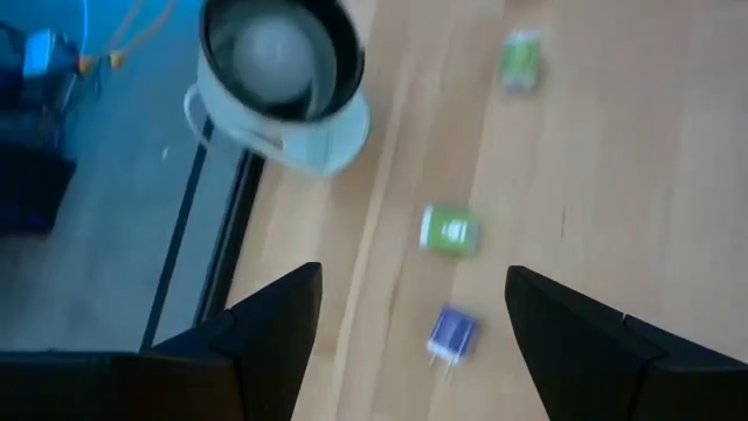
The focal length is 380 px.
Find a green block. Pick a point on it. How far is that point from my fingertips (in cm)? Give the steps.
Where the fingertips would meet: at (412, 280), depth ≈ 11.0 cm
Green block: at (448, 222), depth ≈ 29.1 cm
Forward = object depth − fingertip depth = 29.1 − 11.0 = 18.1 cm
Right of the fingertips ≈ 4.4 cm
Down from the fingertips ≈ -1.3 cm
Total distance = √(forward² + right² + down²) = √(18.1² + 4.4² + (-1.3)²) = 18.7 cm
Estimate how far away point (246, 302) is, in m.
0.079
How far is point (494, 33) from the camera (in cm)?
34.8
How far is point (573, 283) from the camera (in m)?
0.273
